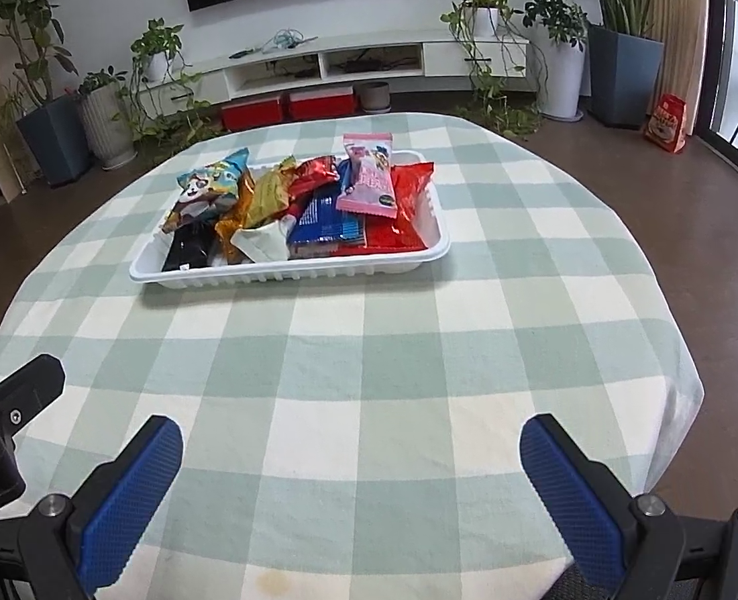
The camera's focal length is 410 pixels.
1. Report the point-to-point distance between the surface at 542,399 and the surface at 558,15.
a: 213cm b: 110cm c: 56cm d: 413cm
a
2. Report the point-to-point distance between the surface at 237,236 and the surface at 641,187.
a: 351cm b: 741cm c: 167cm d: 79cm
c
3. Report the point-to-point distance between the surface at 283,354 and the surface at 256,588.
a: 16cm b: 4cm c: 8cm
a
4. Range to the surface at 542,399?
a: 43cm b: 23cm
b
